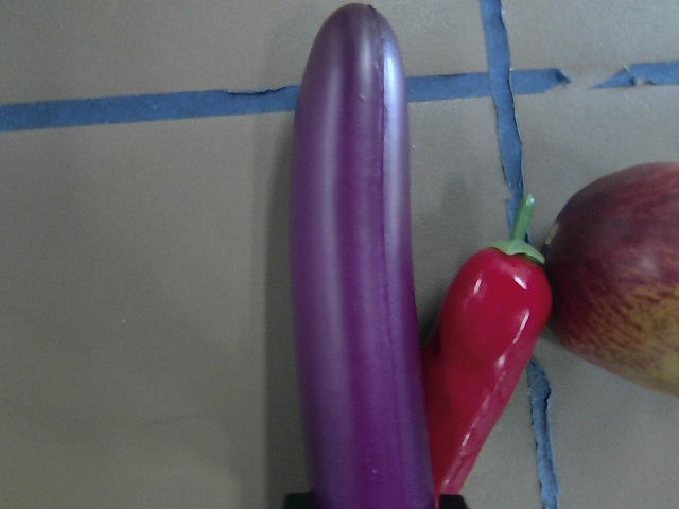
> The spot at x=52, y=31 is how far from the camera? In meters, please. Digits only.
0.180
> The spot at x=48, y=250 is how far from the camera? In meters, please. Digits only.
0.177
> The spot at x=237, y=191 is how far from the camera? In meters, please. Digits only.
0.186
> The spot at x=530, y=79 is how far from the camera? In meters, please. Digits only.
0.203
